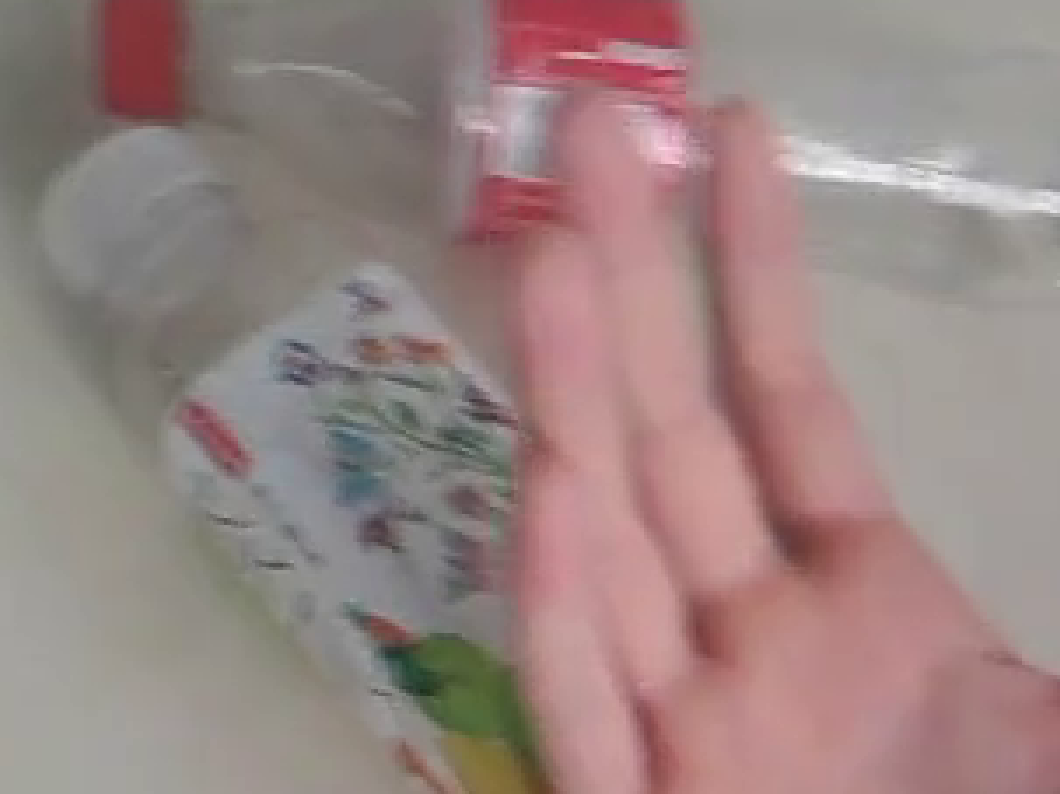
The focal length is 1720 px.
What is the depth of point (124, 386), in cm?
39.1
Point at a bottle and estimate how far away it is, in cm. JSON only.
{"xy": [956, 173], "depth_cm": 41.8}
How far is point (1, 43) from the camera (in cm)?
41.5
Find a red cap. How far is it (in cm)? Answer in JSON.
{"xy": [141, 8], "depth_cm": 37.8}
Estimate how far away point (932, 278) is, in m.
0.451
